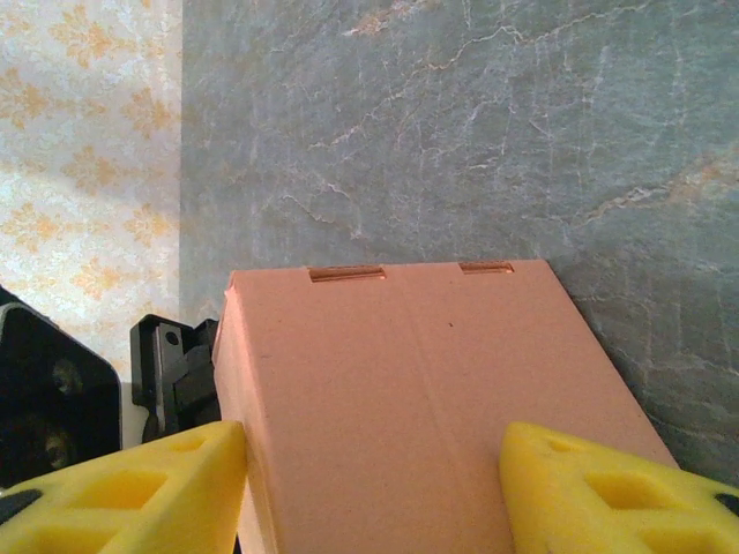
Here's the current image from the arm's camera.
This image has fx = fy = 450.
Any idea how far the paper box seen at [404, 381] is from the spot at pixel [385, 458]?
roughly 0.017 meters
Can you estimate how far the spot at pixel [719, 401] is from the spot at pixel [89, 499]?
roughly 0.135 meters
distance from camera to the paper box seen at [404, 381]?
roughly 0.096 meters
Which lies at the greater depth: the spot at pixel [89, 499] or the spot at pixel [719, 401]?
the spot at pixel [719, 401]
